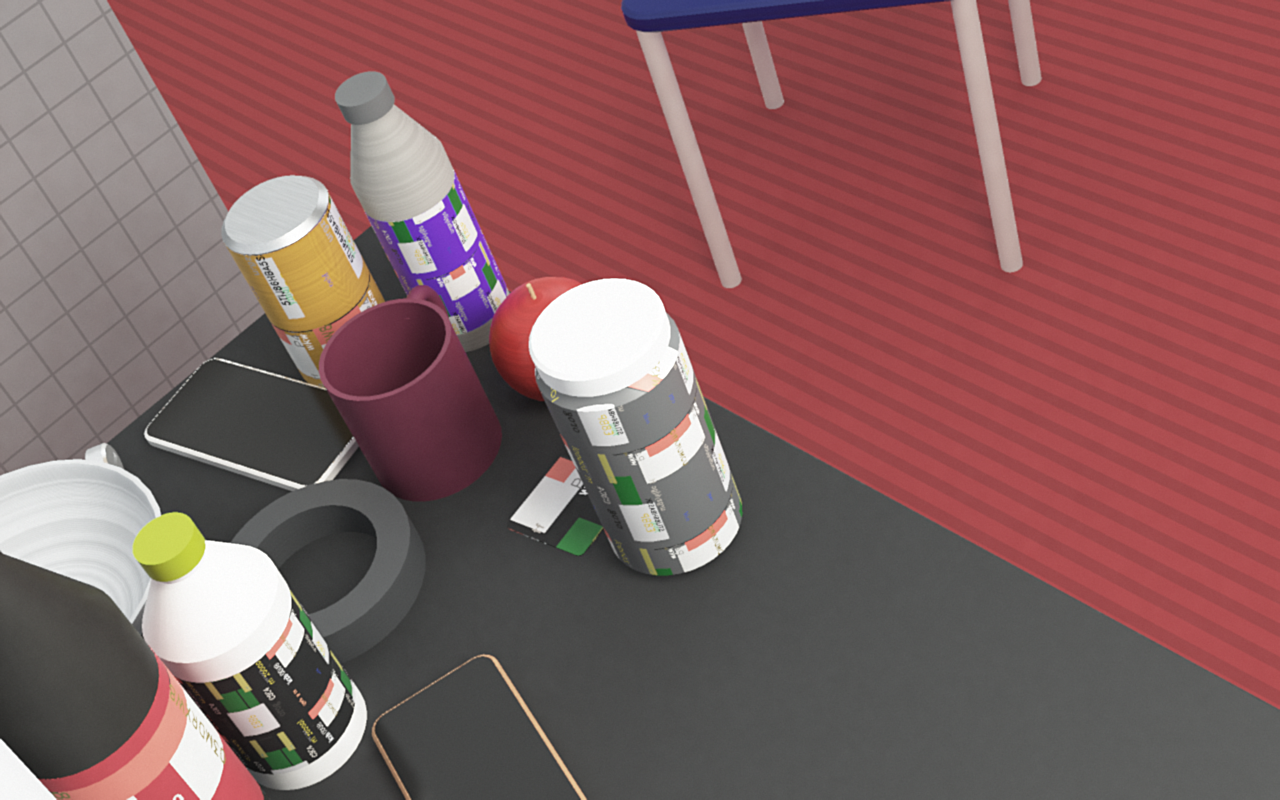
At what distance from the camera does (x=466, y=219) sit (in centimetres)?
106.8

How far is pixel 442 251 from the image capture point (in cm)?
106.2

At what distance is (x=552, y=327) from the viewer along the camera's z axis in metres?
0.88

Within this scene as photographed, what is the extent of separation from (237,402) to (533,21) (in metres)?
2.07

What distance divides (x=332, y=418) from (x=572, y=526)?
187 mm

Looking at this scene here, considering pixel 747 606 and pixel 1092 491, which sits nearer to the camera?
pixel 747 606

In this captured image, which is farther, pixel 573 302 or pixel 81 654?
pixel 573 302

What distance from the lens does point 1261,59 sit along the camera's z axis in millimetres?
2535

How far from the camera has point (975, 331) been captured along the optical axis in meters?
2.33

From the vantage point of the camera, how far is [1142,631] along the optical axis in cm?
196.9

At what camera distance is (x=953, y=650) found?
87.5 cm

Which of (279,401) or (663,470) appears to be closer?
(663,470)

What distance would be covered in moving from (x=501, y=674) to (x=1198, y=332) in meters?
1.52

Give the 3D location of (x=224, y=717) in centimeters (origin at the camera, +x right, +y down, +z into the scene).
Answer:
(-19.9, 15.2, 88.3)

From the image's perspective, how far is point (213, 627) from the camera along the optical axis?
2.777ft

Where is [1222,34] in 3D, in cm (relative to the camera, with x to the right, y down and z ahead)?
(81.8, -51.3, 259.3)

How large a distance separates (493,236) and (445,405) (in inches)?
69.20
